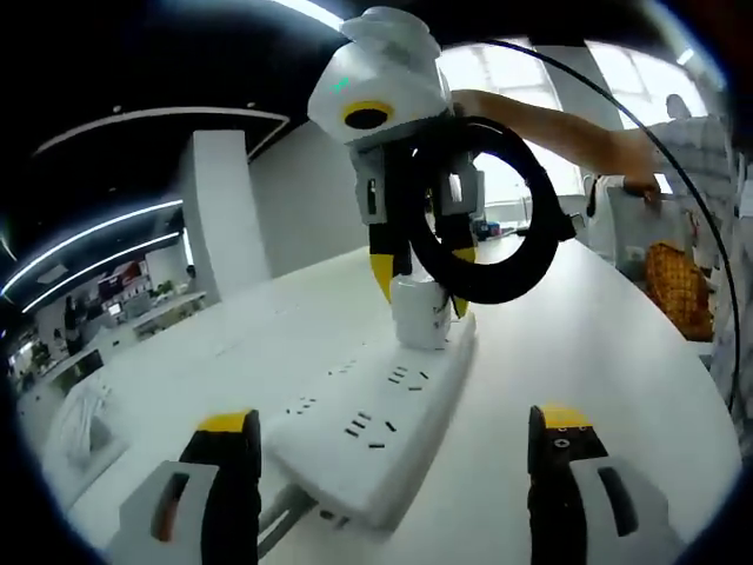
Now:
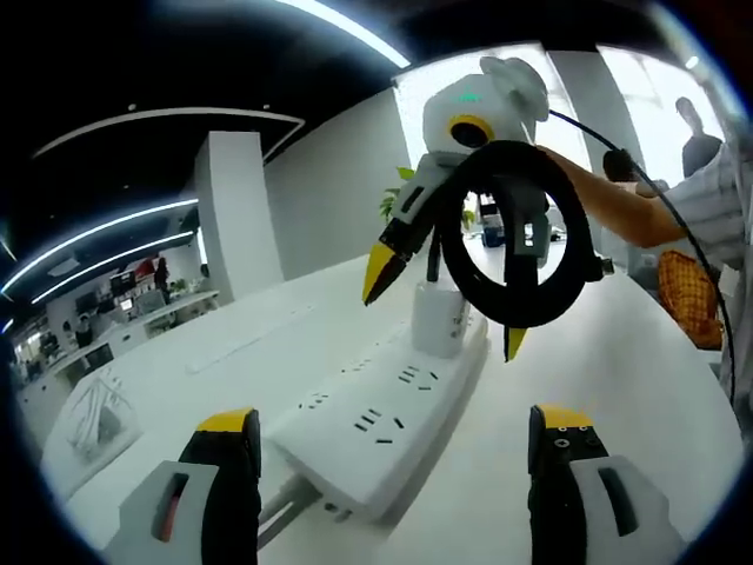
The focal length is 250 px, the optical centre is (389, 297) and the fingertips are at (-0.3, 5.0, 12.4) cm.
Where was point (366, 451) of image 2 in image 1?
[359, 456]
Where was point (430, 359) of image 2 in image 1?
[418, 358]
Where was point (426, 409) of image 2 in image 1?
[418, 410]
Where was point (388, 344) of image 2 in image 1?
[375, 343]
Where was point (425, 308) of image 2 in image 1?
[405, 303]
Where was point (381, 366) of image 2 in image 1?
[369, 367]
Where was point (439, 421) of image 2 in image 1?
[431, 423]
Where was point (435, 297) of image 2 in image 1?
[413, 289]
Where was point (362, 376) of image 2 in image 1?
[350, 378]
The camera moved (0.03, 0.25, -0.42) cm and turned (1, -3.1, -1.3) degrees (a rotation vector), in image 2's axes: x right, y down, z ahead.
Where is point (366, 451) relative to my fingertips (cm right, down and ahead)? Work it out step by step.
Same point in image 1: (359, 456)
Lens distortion: too large to triangulate
Depth ≈ 10.2 cm
Right of the camera ≈ -1.1 cm
Down from the camera ≈ 7.3 cm
From the fingertips = (right, down, depth) - fingertips = (-1.1, 7.3, 10.2) - (-0.3, 5.0, 12.4) = (-0.8, 2.3, -2.2) cm
Between the fingers? no
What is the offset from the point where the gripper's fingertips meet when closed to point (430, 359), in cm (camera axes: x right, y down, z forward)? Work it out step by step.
Same point in image 1: (418, 358)
Lens distortion: small
Without the rotation = (418, 358) rotated by (-1, 3.1, 1.3) degrees = (431, 364)
Disparity in y = 364 - 359 = 5 px, too small to triangulate
Depth ≈ 17.1 cm
Right of the camera ≈ 2.9 cm
Down from the camera ≈ 4.4 cm
From the fingertips = (right, down, depth) - fingertips = (2.9, 4.4, 17.1) - (-0.3, 5.0, 12.4) = (3.2, -0.6, 4.7) cm
Between the fingers? no
